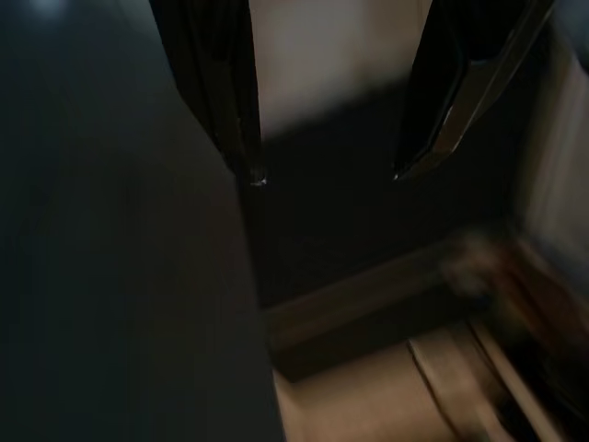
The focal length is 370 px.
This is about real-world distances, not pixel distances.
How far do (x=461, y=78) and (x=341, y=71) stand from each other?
824mm

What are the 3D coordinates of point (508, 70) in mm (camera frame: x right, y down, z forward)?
(39, -29, 66)

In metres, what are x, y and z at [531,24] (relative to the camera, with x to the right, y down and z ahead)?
(0.040, -0.034, 0.061)

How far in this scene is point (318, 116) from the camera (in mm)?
848

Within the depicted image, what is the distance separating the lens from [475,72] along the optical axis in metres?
0.066

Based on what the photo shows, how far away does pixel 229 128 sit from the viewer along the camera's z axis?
0.260 feet

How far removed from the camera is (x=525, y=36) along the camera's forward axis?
62mm

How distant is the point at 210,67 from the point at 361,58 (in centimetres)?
84.4

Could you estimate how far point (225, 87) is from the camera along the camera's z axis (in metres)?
0.070

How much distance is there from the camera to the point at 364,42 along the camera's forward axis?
2.634ft

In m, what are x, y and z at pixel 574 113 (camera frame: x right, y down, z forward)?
(0.638, -0.260, 0.825)

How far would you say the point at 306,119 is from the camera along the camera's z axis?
84.6 cm

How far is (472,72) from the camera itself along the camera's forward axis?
0.216 feet

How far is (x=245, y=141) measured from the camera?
8.2cm
